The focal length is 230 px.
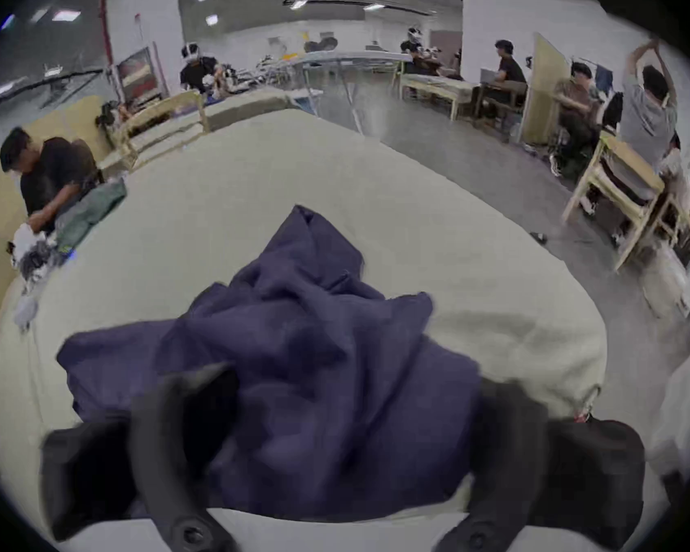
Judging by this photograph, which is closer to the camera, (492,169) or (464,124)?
(492,169)

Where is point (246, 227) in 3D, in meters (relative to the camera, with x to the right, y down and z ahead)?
(-0.141, -0.068, 0.306)

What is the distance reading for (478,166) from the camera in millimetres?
1561

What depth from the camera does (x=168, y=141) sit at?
0.972 metres

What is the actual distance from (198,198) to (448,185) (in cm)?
46.7

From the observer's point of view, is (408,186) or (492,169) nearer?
(408,186)

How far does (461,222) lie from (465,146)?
7.107 feet

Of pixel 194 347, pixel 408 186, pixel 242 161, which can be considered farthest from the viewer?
pixel 242 161

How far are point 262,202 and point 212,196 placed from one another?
0.127m

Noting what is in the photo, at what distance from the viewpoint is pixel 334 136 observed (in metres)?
0.514

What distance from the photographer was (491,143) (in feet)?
6.275

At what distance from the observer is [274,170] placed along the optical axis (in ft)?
1.357

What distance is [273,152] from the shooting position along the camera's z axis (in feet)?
1.562

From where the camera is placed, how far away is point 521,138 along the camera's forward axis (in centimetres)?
182.4

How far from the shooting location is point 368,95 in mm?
3404

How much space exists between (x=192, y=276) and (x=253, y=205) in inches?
5.94

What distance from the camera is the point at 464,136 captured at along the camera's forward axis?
1.992m

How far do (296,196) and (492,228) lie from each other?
0.303 metres

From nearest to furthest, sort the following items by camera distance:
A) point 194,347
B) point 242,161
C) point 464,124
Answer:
point 194,347 → point 242,161 → point 464,124

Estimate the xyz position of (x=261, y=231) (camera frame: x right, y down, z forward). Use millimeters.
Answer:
(-114, -61, 300)

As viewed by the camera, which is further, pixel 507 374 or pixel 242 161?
pixel 242 161

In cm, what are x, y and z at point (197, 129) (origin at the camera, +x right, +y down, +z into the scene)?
(-88.0, -86.9, 100.7)

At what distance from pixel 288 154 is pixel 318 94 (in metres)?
2.219
